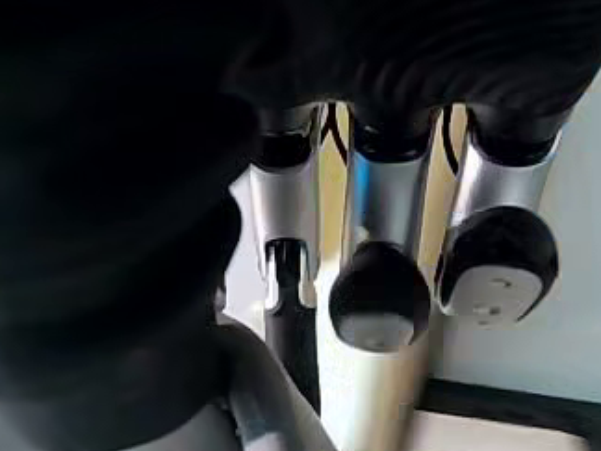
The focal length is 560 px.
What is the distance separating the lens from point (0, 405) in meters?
0.062

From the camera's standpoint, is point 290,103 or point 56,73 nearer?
point 56,73

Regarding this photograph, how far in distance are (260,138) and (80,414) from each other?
38 mm

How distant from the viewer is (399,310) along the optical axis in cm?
11.7

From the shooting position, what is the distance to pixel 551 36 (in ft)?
0.207

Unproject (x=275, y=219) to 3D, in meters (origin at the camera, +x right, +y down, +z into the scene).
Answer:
(-0.006, -0.001, 0.127)

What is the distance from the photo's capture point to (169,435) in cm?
7.5

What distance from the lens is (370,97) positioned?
7.4cm

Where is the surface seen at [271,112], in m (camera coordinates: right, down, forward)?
(-0.004, -0.016, 0.084)

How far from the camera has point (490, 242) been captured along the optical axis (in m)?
0.108

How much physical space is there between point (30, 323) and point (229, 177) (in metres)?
0.024

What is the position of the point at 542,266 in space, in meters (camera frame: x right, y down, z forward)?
(0.048, 0.008, 0.107)

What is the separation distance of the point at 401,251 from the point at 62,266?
8.1 cm

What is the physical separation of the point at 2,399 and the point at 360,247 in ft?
0.259

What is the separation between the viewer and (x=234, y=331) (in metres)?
0.095

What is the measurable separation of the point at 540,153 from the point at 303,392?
73 mm

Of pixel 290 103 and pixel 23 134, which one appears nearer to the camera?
pixel 23 134

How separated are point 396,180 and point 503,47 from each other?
0.047 m

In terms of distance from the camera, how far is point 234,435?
0.088m

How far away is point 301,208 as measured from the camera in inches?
4.98
